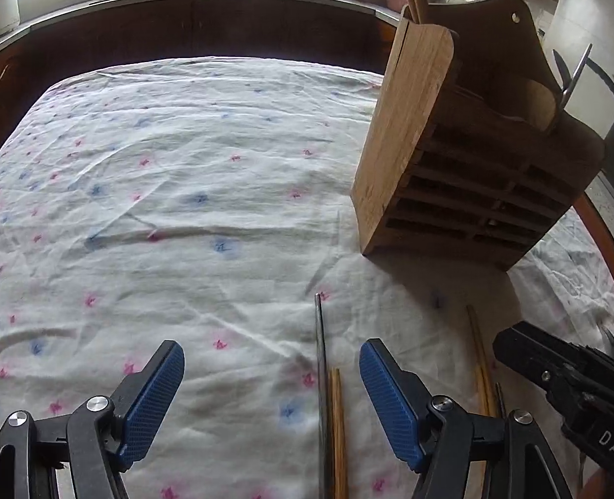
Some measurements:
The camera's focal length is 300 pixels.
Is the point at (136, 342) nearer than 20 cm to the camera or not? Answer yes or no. yes
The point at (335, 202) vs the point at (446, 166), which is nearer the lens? the point at (446, 166)
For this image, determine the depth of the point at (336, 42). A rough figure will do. ~104 cm
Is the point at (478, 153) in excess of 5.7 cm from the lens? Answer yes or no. yes
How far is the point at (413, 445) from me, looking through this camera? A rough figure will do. ~6 cm
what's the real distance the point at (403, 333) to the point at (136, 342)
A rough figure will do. ~14 cm
